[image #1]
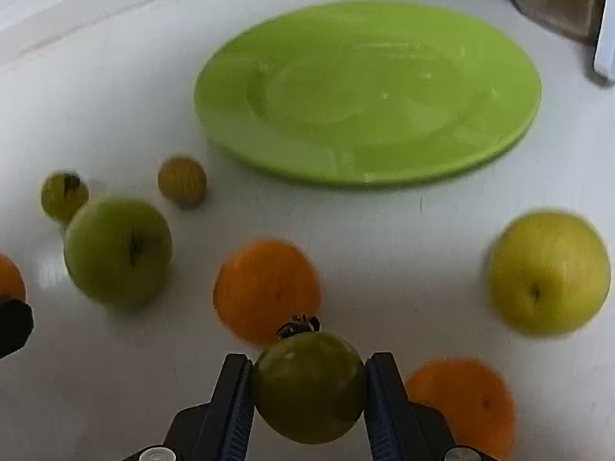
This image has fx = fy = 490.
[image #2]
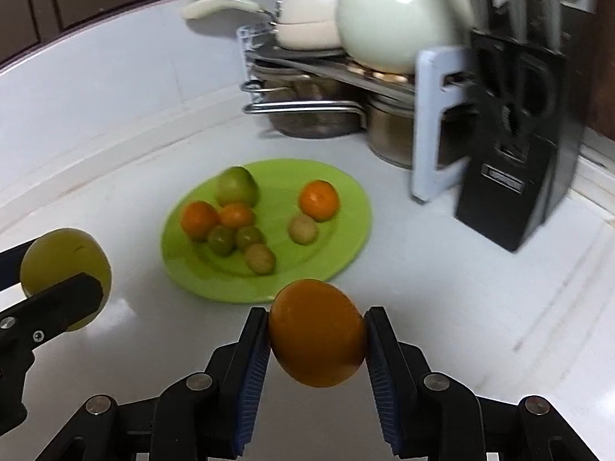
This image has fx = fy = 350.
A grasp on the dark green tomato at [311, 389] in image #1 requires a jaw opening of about 2.9 cm.
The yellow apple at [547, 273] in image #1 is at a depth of 15.5 cm.
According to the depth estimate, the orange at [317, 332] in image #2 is 10.2 cm from the camera.
